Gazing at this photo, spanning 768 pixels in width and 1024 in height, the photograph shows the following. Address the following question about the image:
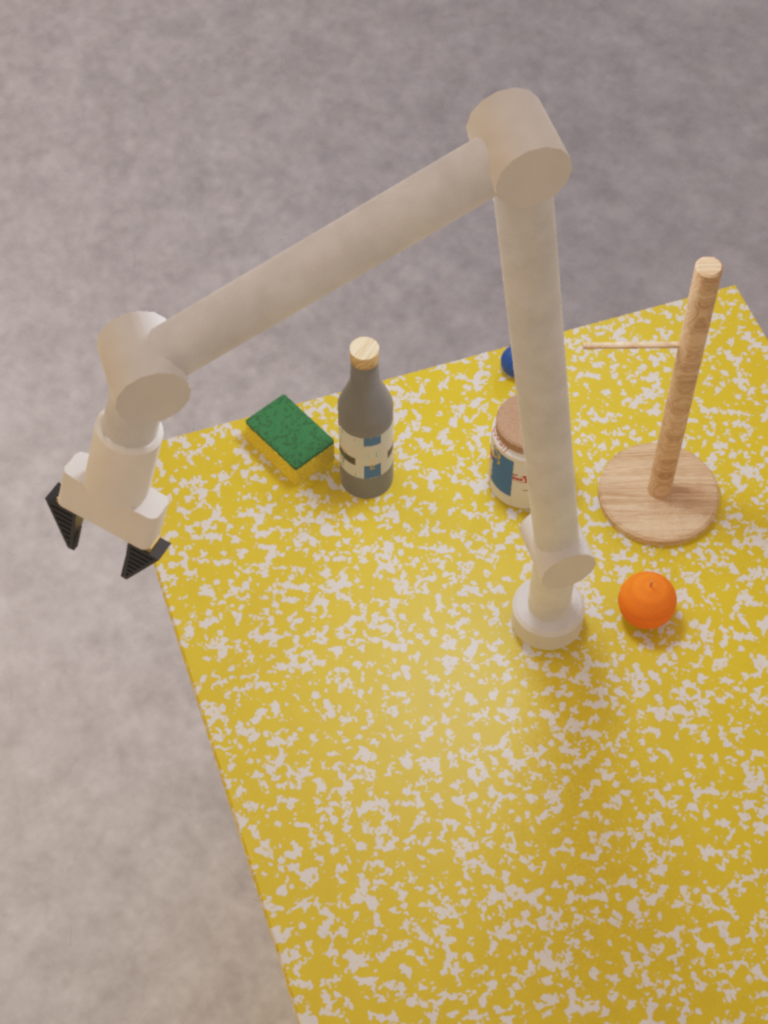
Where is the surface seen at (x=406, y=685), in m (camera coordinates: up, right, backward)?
(-0.182, 0.024, -1.852)

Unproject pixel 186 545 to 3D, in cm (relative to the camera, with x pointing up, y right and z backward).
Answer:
(-3.7, -21.9, -195.0)

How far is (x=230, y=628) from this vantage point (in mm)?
1891

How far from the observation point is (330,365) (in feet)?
9.779

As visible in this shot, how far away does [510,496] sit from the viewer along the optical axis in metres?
1.957

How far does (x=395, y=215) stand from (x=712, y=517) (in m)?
0.795

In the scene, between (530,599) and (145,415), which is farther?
(530,599)

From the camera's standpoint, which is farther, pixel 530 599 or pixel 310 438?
pixel 310 438

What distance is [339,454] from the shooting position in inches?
77.13

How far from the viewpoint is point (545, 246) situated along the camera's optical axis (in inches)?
53.04

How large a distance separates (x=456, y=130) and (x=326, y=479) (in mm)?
1472

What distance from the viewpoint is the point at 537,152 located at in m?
1.243

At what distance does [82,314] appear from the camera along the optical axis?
3.044 meters

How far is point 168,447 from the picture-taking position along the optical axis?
2.024 m

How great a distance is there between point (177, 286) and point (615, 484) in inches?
51.83

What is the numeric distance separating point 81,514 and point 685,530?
748 millimetres

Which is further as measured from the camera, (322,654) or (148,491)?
(322,654)
